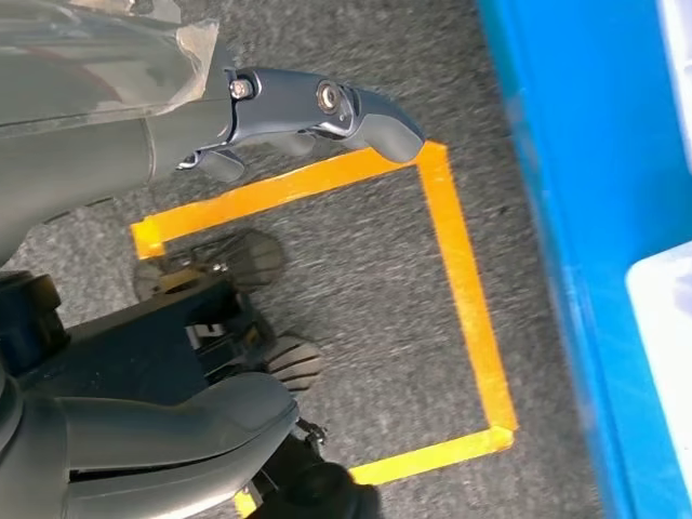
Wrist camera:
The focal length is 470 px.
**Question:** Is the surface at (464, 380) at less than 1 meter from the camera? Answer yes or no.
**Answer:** yes

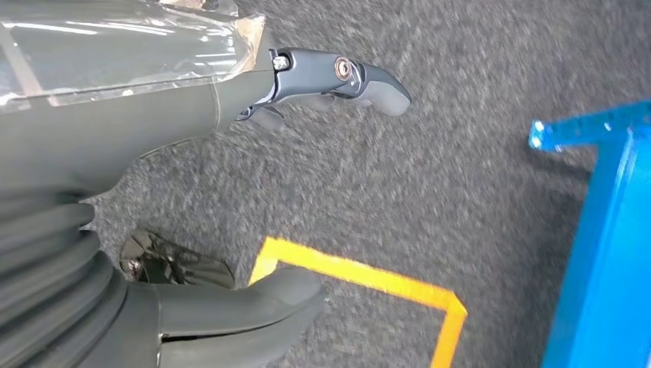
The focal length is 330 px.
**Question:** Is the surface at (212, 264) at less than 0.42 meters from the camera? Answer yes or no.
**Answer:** no

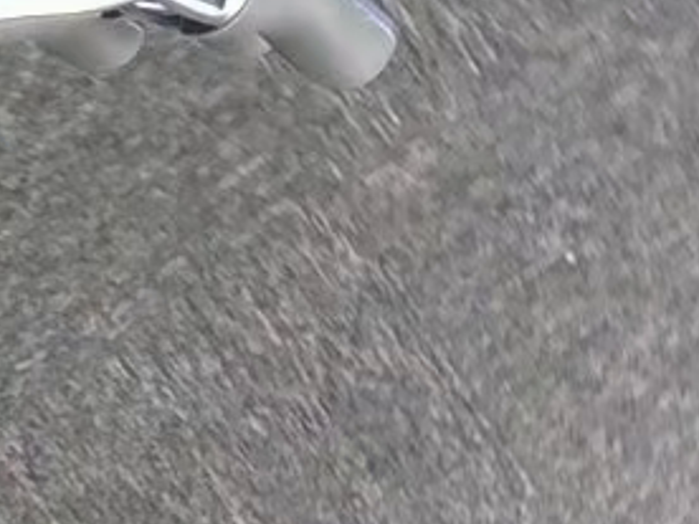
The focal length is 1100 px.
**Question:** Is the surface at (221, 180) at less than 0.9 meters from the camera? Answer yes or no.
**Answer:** yes

